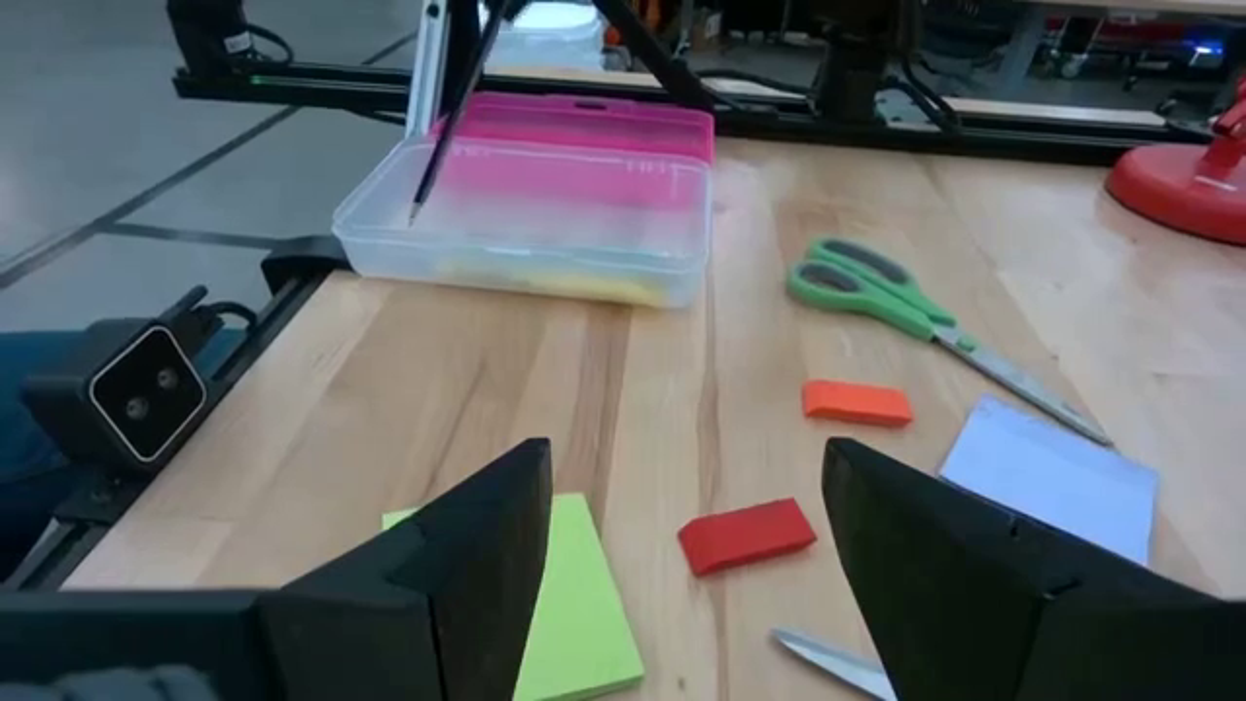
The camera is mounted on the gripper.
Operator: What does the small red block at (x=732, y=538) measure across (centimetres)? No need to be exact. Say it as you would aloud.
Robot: Two centimetres.
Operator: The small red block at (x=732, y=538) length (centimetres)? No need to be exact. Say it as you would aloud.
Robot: Five centimetres.
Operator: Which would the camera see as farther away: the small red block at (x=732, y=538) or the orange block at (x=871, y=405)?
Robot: The orange block.
